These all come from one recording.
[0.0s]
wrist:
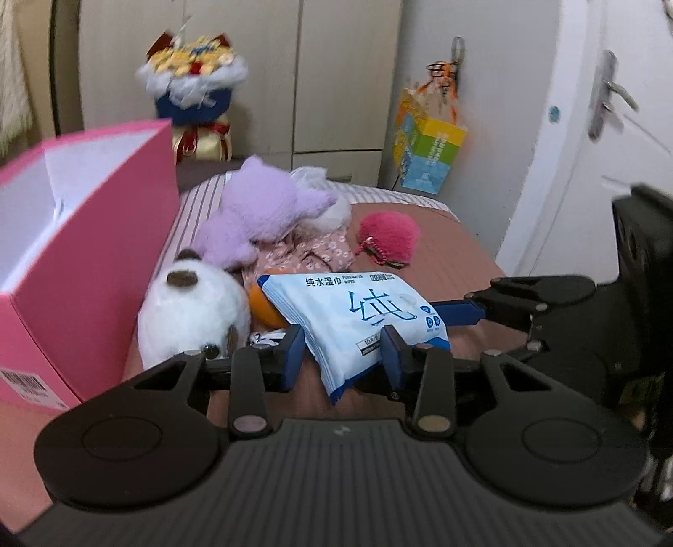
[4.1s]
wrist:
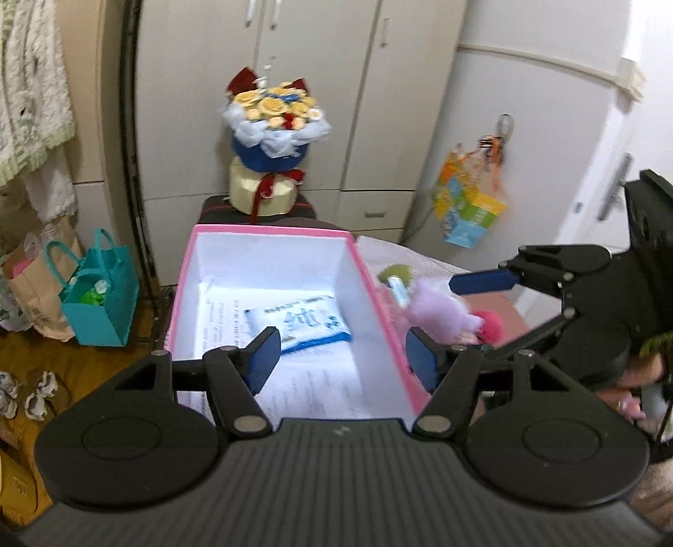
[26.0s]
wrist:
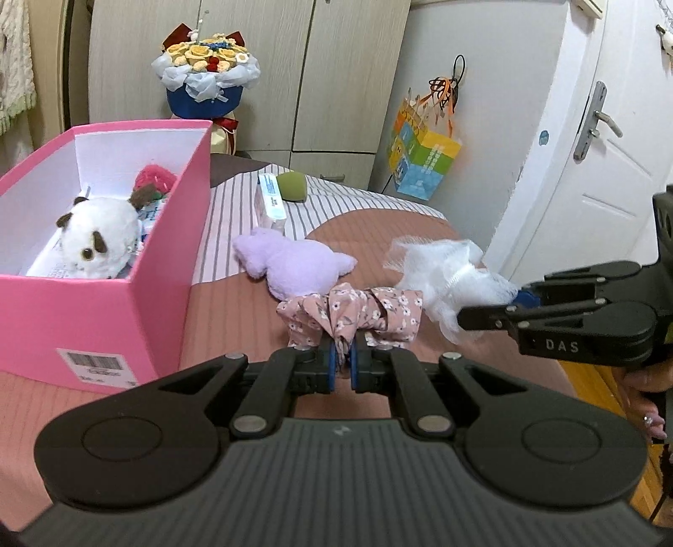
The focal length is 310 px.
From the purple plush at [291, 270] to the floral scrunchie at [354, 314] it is 13.9 centimetres.
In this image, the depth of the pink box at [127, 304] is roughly 11.6 centimetres.
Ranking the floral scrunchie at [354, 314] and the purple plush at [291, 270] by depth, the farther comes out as the purple plush.
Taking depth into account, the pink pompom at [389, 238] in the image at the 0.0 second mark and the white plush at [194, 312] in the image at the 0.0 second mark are 19.1 centimetres apart.
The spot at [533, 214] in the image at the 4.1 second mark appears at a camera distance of 74.7 centimetres.
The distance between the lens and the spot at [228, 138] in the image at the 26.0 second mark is 74.8 centimetres.
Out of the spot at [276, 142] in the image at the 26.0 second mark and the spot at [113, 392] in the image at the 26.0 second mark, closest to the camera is the spot at [113, 392] in the image at the 26.0 second mark.
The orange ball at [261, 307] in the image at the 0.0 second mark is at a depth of 20.1 centimetres.
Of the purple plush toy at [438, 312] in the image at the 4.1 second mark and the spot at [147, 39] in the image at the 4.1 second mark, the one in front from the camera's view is the purple plush toy at [438, 312] in the image at the 4.1 second mark.
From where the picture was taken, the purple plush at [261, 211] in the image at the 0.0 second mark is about 23.1 centimetres away.
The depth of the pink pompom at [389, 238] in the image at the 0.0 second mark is 28.6 centimetres.
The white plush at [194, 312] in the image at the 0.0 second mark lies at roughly 14.3 centimetres from the camera.
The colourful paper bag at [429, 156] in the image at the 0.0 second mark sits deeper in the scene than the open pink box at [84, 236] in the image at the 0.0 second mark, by 56.9 centimetres.
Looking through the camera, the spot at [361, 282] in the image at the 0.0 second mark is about 20.9 centimetres away.
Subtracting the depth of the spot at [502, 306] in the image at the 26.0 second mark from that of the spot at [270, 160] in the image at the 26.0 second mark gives 85.4 centimetres.
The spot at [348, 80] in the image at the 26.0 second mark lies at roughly 95.7 centimetres from the camera.
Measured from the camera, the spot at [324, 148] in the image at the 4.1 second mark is 101.9 centimetres away.
